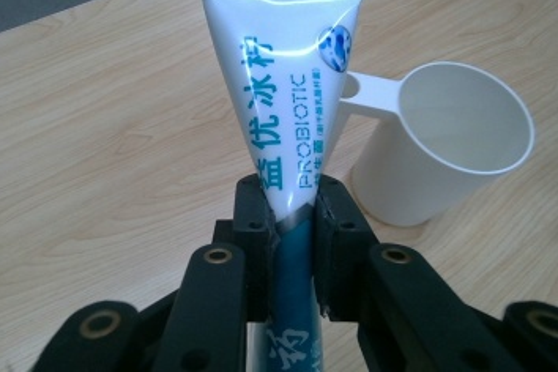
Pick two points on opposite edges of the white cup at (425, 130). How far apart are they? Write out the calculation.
Real span: about 7.9 cm
Opposite edges: (395, 80), (465, 196)
Span in pixels = sqrt((465 - 395)^2 + (196 - 80)^2) = 135 px
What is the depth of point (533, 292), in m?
0.245
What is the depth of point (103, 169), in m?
0.274
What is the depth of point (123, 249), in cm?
24.7
